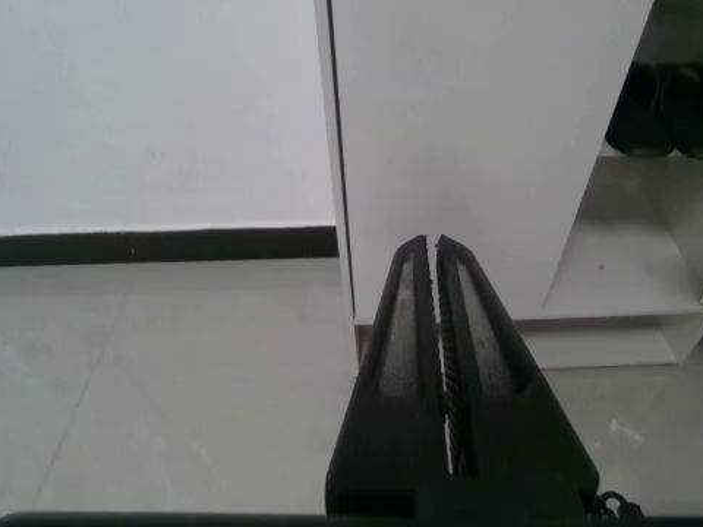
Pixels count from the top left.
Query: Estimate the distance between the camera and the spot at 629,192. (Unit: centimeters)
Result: 63 centimeters
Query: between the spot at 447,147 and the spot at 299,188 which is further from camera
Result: The spot at 299,188
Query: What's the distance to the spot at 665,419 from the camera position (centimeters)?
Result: 57 centimeters
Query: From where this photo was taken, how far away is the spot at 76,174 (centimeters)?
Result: 64 centimeters
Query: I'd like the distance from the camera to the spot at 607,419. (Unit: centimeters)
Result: 57 centimeters
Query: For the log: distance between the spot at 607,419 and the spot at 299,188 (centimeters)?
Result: 49 centimeters
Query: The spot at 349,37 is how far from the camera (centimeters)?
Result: 31 centimeters
